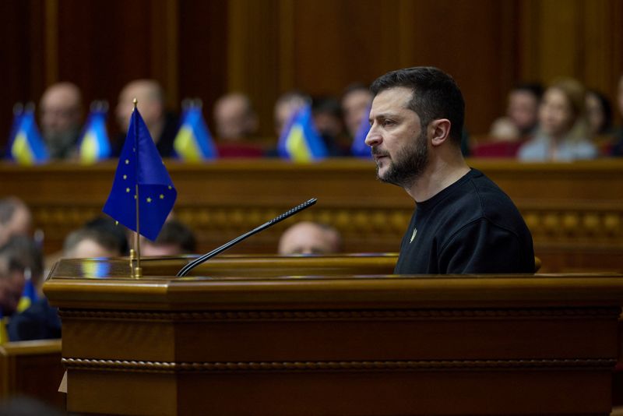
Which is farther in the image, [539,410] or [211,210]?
[211,210]

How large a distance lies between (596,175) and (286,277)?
8458 mm

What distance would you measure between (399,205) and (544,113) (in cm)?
106

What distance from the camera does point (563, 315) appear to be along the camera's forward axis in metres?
4.45

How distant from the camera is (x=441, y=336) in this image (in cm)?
440

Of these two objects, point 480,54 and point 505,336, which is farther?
point 480,54

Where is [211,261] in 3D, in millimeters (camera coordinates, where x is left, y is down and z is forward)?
(249, 133, 5734)

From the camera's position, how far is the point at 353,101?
15750 mm

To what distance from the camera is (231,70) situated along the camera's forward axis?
2153cm

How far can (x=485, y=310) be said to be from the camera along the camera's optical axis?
14.4 ft

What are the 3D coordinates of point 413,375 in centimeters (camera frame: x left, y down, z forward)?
(-20, 32, 439)

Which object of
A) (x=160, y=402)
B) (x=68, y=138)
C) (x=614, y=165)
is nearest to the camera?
(x=160, y=402)

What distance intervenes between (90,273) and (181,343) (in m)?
0.45

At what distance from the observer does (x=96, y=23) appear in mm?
21812

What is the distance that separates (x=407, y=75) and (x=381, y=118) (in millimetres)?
124

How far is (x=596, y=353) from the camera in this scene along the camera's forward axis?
176 inches

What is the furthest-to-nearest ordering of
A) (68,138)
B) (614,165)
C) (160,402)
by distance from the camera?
(68,138), (614,165), (160,402)

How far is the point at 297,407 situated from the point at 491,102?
15.9 m

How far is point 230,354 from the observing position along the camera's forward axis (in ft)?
14.3

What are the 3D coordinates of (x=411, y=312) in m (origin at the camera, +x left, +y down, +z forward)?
(-0.19, 0.20, 4.39)

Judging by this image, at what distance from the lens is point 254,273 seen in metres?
5.66

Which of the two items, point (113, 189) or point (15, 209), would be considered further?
point (15, 209)

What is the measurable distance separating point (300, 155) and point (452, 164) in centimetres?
984
